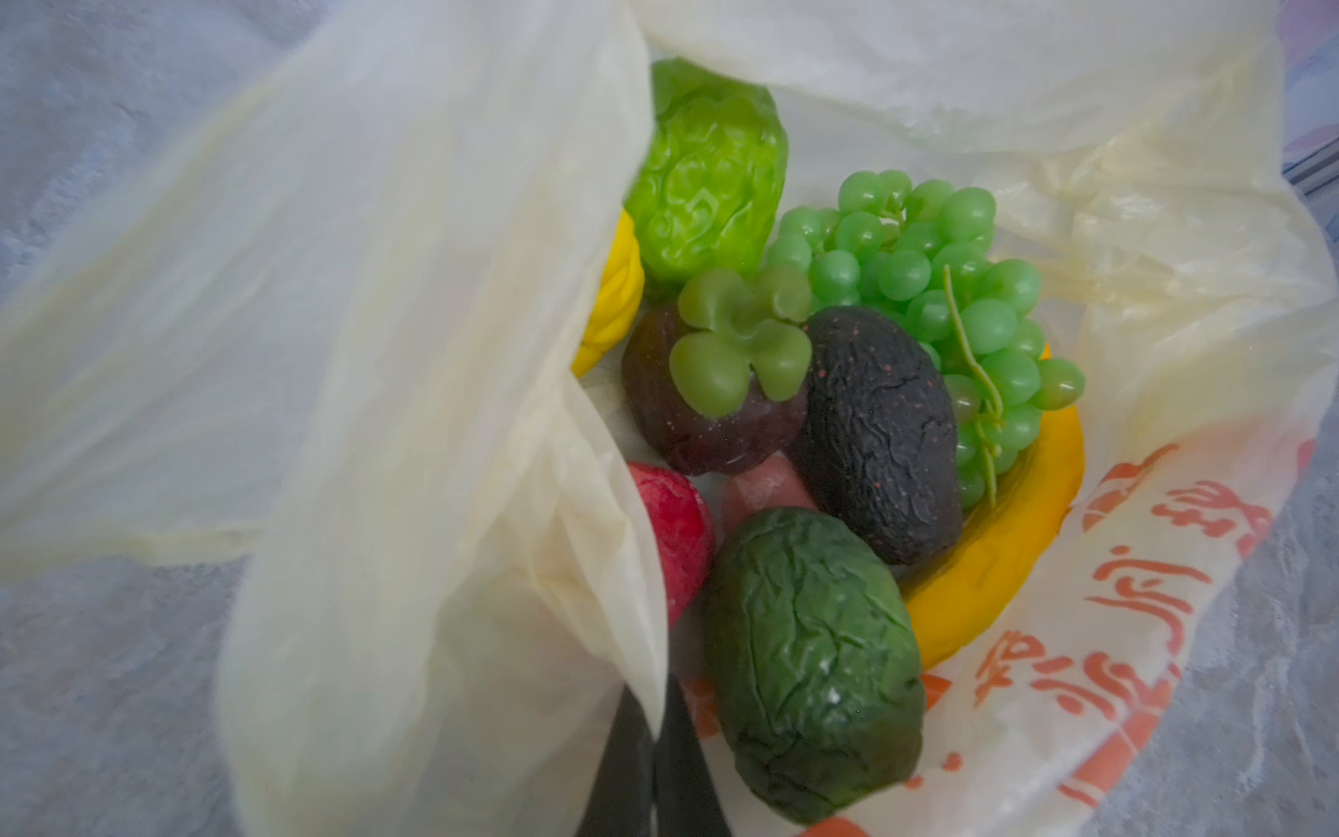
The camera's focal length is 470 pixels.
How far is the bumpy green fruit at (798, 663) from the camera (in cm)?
10.4
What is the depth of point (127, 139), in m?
0.144
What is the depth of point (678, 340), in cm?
12.2
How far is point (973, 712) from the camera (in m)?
0.110
